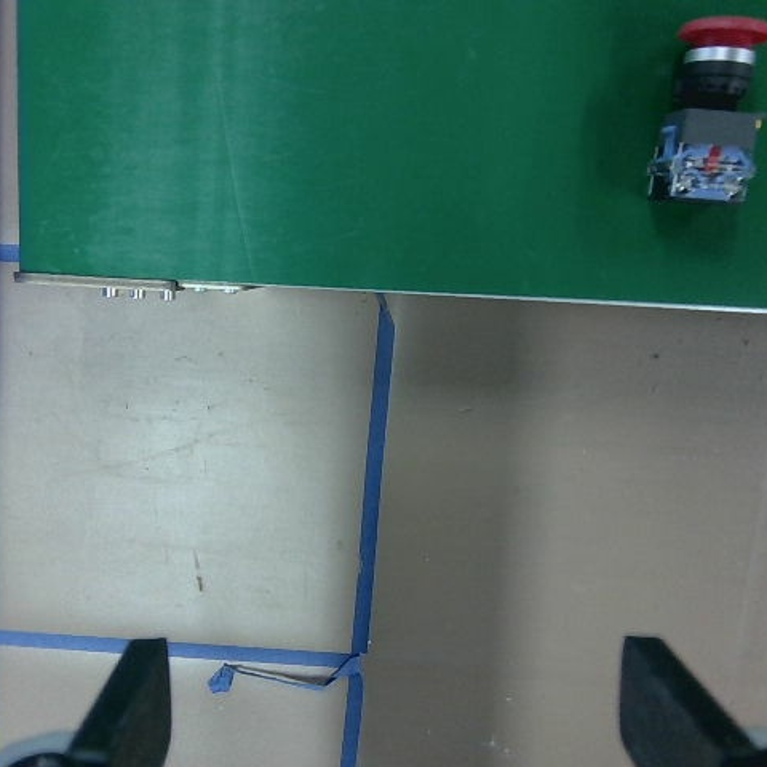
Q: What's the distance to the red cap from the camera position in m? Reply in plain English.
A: Estimated at 0.324 m.
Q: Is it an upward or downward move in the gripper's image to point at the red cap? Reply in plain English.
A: Go up.
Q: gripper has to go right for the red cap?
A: yep
